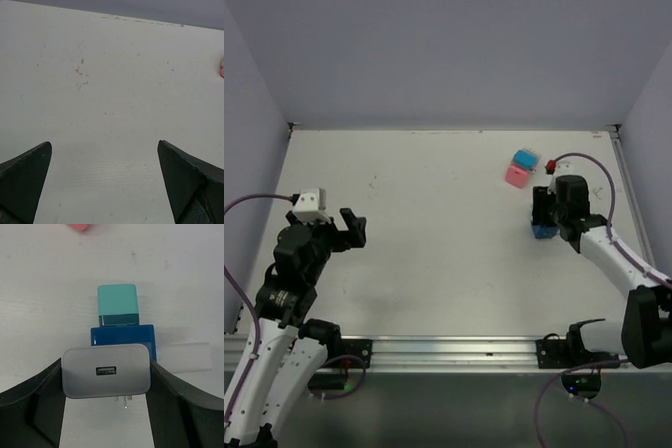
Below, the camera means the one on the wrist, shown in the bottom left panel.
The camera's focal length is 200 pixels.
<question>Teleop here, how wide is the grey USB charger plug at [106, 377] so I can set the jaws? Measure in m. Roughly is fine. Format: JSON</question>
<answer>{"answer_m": 0.03}</answer>
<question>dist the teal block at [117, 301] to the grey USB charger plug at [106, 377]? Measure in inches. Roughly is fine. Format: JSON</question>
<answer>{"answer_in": 4}</answer>
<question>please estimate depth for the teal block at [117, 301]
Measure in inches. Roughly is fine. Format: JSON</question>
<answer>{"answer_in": 8}</answer>
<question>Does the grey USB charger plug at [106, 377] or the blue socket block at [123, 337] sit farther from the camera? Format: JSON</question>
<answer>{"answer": "blue socket block"}</answer>
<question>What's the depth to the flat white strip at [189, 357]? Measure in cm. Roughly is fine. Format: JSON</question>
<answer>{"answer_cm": 20}</answer>
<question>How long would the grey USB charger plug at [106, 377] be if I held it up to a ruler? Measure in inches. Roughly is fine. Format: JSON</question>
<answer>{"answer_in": 2}</answer>
